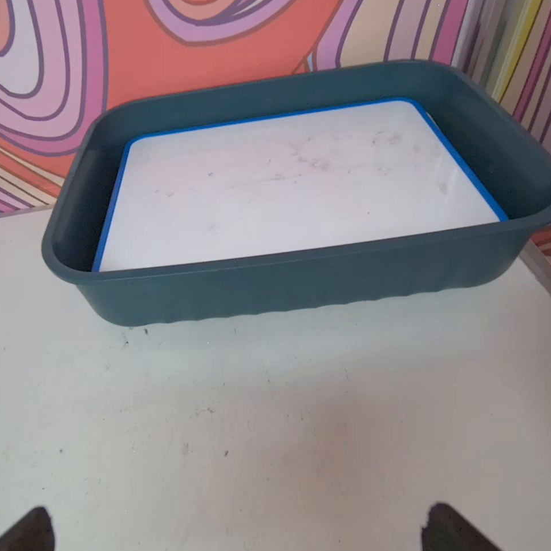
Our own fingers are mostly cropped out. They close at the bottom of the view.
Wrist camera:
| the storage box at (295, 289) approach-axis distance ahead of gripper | 18 centimetres |
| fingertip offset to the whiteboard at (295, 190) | 4 centimetres to the right, 3 centimetres up and 27 centimetres forward |
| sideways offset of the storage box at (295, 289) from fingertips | 3 centimetres to the right |
